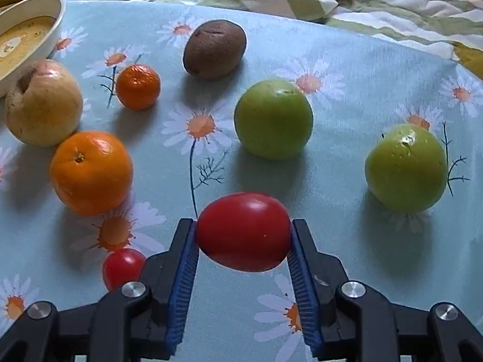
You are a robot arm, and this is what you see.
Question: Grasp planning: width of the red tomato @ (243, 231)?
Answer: 3.4 centimetres

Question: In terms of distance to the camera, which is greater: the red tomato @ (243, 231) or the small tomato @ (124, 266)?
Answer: the small tomato

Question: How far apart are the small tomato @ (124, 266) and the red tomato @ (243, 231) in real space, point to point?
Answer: 9.7 centimetres

